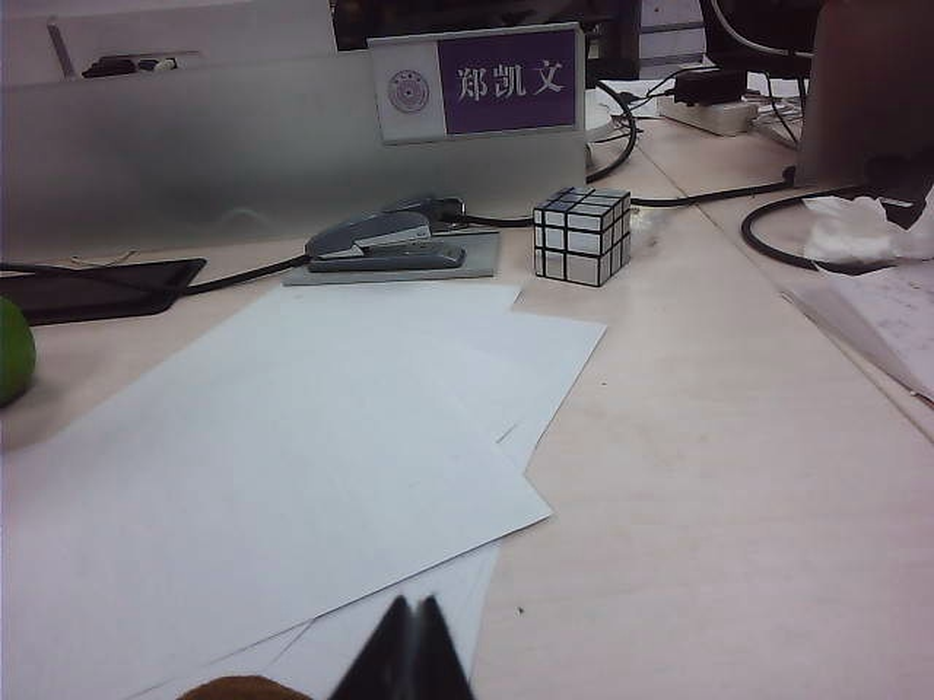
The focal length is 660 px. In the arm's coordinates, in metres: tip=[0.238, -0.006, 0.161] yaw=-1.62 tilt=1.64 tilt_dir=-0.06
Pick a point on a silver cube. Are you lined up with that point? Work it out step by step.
Silver cube: at (581, 232)
Where the gripper would land if it went straight down: below the image
Gap right in the image ≈ 0.073 m
Gap up in the image ≈ 0.414 m
Image right, in the arm's axes = (cos(yaw), sin(yaw)) = (cos(-1.62), sin(-1.62)) = (-0.049, -0.999)
Image up, in the arm's axes = (-sin(yaw), cos(yaw)) = (0.999, -0.049)
Move = gap right × image right + gap up × image up = 0.073 × (-0.049, -0.999) + 0.414 × (0.999, -0.049) = (0.410, -0.093) m
Target = tip + move = (0.238, -0.006) + (0.410, -0.093) = (0.648, -0.099) m
Length of the move = √(0.410² + (-0.093)²) = 0.420 m
Lined up (within 0.02 m)? 0.420 ≥ 0.02, so no
